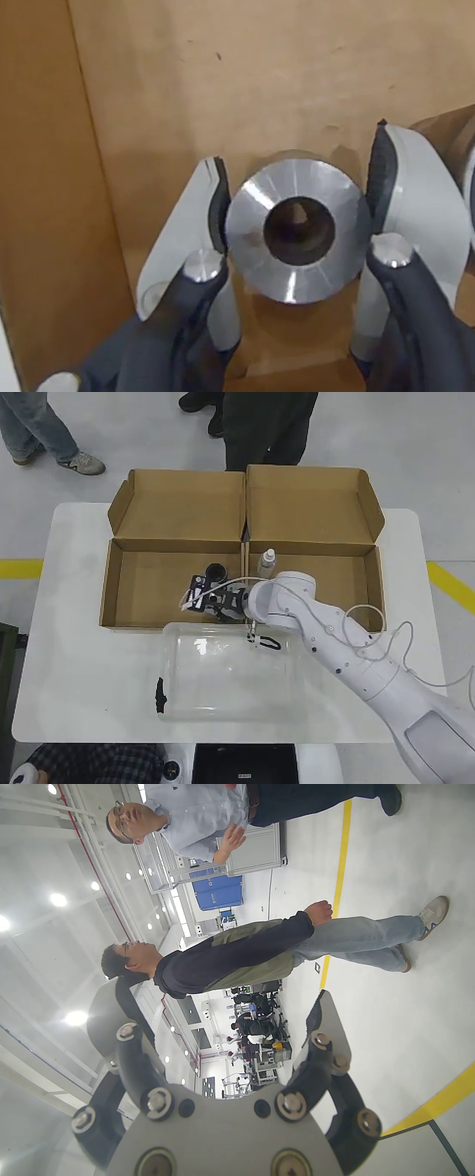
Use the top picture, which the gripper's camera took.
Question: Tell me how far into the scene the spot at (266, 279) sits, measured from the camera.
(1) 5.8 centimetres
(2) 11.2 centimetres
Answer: (2) 11.2 centimetres

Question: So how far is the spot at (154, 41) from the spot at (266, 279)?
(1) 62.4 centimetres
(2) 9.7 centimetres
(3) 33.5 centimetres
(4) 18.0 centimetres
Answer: (2) 9.7 centimetres

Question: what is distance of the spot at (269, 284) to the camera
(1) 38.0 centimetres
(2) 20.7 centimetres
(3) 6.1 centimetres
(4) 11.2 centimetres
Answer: (4) 11.2 centimetres

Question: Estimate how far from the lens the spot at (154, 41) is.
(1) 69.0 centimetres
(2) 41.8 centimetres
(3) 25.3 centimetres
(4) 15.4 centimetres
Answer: (4) 15.4 centimetres

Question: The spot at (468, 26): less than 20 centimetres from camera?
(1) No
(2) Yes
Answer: (2) Yes

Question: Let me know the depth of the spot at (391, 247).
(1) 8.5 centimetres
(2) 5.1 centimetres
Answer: (1) 8.5 centimetres

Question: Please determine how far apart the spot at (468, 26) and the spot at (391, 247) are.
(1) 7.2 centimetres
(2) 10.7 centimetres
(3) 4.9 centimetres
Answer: (2) 10.7 centimetres

